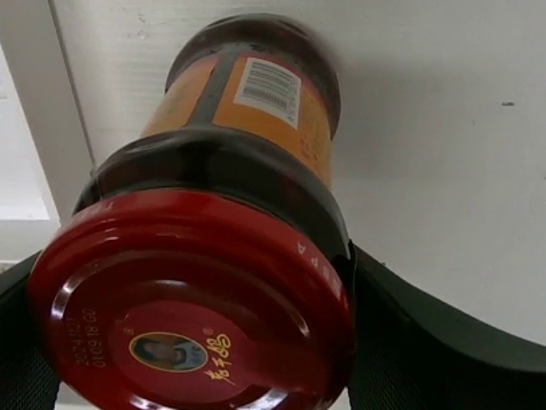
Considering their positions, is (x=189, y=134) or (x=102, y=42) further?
(x=102, y=42)

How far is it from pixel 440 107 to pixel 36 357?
0.561ft

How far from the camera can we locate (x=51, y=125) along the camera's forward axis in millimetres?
200

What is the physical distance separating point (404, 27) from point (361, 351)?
128 millimetres

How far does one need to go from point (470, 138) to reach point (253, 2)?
103mm

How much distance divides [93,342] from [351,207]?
0.159 m

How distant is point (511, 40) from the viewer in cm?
19.5

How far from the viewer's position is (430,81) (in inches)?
8.10

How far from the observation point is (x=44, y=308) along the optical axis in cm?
10.0

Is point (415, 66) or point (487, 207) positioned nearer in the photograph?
point (415, 66)

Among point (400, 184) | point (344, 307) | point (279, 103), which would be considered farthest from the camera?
point (400, 184)

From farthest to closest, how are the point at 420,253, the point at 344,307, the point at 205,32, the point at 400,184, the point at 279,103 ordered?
the point at 420,253 > the point at 400,184 > the point at 205,32 > the point at 279,103 > the point at 344,307

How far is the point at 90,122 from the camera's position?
0.229 m

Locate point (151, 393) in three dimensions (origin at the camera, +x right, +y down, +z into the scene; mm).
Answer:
(-26, 40, 111)

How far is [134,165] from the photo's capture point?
0.339 ft

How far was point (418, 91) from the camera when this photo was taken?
8.21 inches

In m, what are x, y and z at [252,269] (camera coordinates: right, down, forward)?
(-0.004, 0.011, 0.089)

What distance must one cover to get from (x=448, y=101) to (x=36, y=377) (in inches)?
6.86

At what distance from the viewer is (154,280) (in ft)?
0.302

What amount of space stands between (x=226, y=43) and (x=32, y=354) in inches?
4.62

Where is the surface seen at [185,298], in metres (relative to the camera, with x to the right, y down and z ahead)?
(-0.016, 0.017, 0.094)

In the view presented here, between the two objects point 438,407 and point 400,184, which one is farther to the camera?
point 400,184

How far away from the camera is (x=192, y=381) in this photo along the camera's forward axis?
107 millimetres
